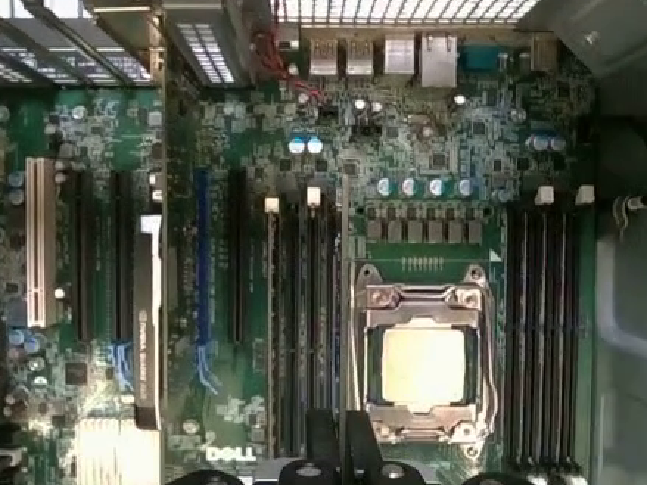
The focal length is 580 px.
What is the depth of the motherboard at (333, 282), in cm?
30.3
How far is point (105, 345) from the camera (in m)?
0.307
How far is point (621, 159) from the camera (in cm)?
27.8
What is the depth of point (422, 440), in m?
0.302
